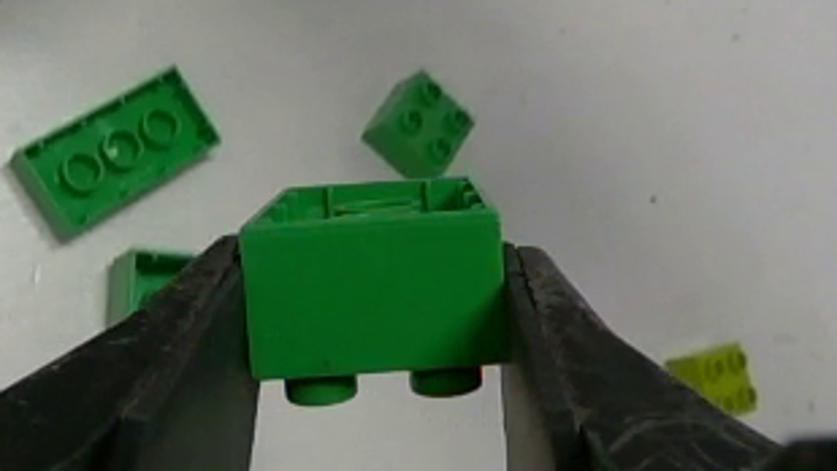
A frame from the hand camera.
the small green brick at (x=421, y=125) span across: 3cm
